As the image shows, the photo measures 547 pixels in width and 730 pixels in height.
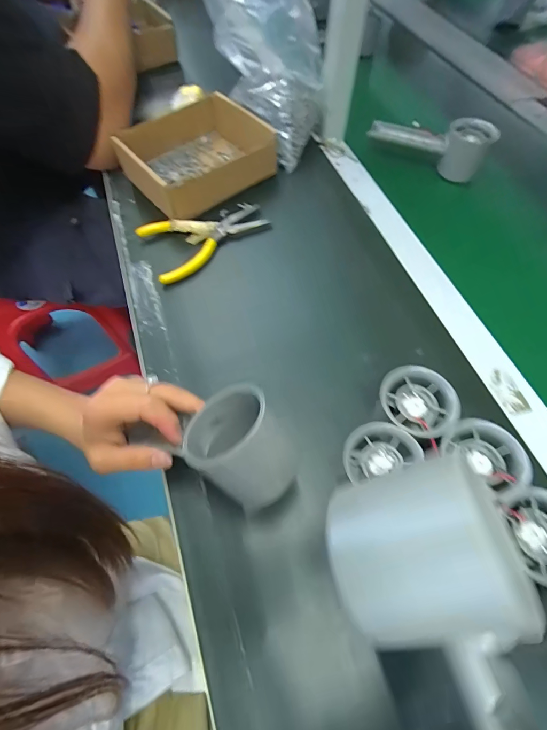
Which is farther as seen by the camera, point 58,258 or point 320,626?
point 58,258

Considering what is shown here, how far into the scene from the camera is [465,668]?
10.7cm

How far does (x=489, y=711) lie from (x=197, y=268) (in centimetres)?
40.4

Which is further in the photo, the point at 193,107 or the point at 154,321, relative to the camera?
the point at 193,107

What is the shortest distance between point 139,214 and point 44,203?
0.248 m

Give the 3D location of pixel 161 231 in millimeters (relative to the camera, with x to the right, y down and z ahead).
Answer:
(-134, -160, 433)

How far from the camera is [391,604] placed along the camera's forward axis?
0.118m

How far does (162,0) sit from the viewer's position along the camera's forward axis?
0.707 m

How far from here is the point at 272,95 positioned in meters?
0.447

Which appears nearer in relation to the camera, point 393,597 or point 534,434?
point 393,597

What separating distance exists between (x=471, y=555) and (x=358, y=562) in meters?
0.037

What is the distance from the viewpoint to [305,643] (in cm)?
38.8

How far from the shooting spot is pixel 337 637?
1.269ft

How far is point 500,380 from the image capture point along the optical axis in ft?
1.115

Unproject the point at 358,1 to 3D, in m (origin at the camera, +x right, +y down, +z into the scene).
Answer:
(0.085, -0.363, 0.361)

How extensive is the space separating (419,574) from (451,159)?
0.530m

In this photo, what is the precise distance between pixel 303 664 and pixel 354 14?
2.224 feet

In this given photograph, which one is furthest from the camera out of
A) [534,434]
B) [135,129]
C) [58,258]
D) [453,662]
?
[58,258]

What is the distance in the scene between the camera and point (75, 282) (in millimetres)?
691

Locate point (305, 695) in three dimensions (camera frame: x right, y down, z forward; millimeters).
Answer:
(32, 328, 358)

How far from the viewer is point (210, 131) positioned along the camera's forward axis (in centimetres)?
50.9

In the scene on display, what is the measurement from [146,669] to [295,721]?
151 millimetres

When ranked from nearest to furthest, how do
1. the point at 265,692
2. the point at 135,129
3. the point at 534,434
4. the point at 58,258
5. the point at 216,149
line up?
the point at 534,434 < the point at 265,692 < the point at 135,129 < the point at 216,149 < the point at 58,258
